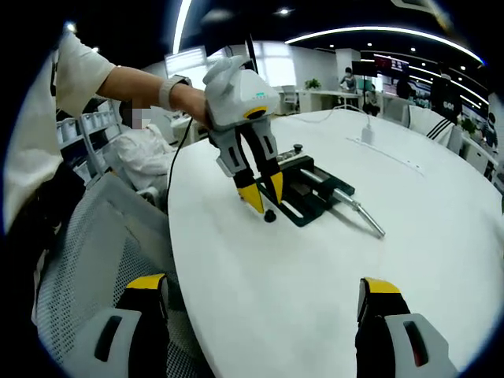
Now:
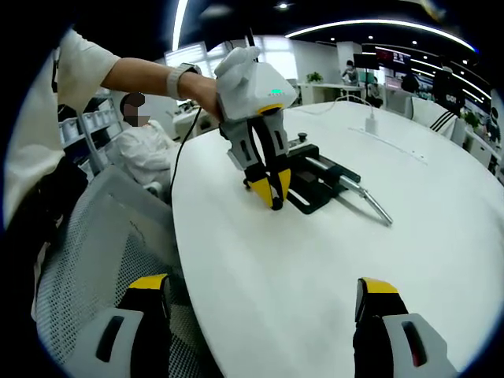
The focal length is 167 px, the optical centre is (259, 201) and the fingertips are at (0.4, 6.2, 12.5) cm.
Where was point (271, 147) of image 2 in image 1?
[261, 153]
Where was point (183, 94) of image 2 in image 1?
[174, 104]
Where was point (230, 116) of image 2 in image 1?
[218, 123]
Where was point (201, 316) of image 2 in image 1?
[196, 320]
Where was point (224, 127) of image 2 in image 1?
[213, 135]
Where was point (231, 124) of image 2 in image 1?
[219, 131]
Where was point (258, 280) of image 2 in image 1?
[252, 288]
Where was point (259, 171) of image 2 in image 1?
[248, 177]
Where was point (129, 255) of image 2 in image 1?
[126, 261]
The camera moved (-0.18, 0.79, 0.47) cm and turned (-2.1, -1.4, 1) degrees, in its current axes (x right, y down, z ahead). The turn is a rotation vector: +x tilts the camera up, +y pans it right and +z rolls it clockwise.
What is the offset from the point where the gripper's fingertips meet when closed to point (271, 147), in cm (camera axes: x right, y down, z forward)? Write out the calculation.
Match in image 1: (261, 153)
Lens distortion: small
Without the rotation = (261, 153) rotated by (2.1, 1.4, -1) degrees = (264, 146)
Parallax in x = 264 - 271 = -7 px, too small to triangulate
Depth by eye ≈ 21.8 cm
Right of the camera ≈ 1.6 cm
Down from the camera ≈ -7.3 cm
From the fingertips = (right, down, depth) - fingertips = (1.6, -7.3, 21.8) - (0.4, 6.2, 12.5) = (1.2, -13.5, 9.3) cm
Between the fingers? no
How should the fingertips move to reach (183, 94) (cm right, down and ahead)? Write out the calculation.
Match in image 1: (174, 104)
Lens distortion: too large to triangulate
Depth by eye ≈ 19.3 cm
Right of the camera ≈ -11.4 cm
Down from the camera ≈ -16.1 cm
From the fingertips = (right, down, depth) - fingertips = (-11.4, -16.1, 19.3) - (0.4, 6.2, 12.5) = (-11.8, -22.3, 6.8) cm
Between the fingers? no
